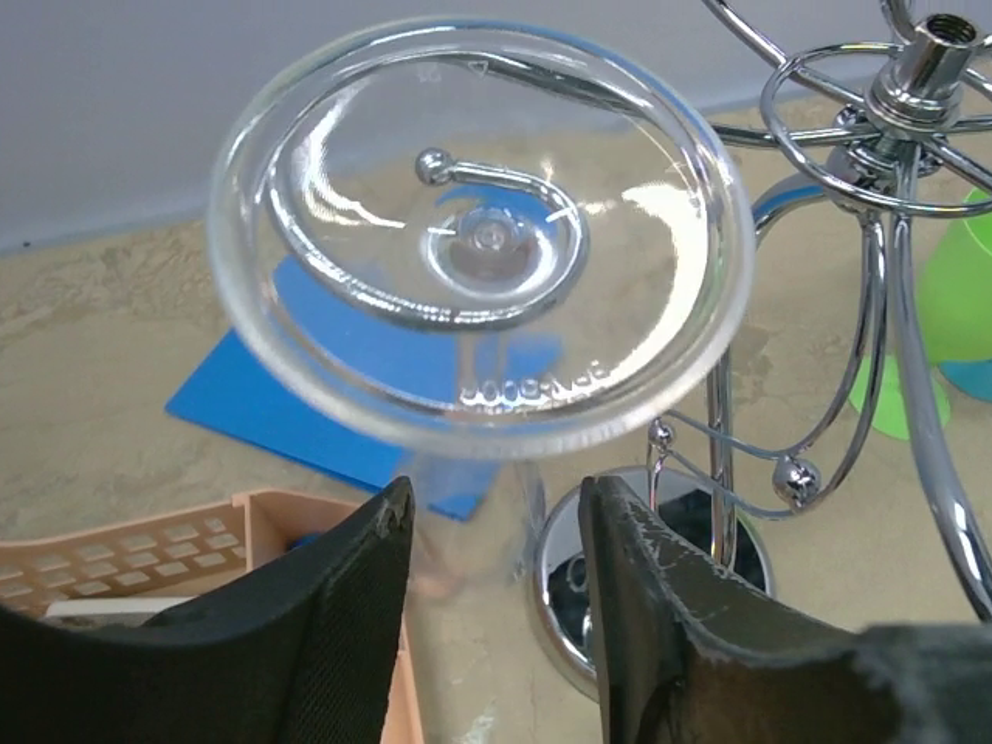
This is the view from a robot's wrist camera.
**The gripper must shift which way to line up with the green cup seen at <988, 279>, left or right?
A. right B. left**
A.

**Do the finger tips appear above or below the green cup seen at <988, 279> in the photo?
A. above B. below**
B.

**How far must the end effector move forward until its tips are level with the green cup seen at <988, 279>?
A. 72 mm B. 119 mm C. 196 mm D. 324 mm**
C.

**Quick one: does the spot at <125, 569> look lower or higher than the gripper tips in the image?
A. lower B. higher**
A.

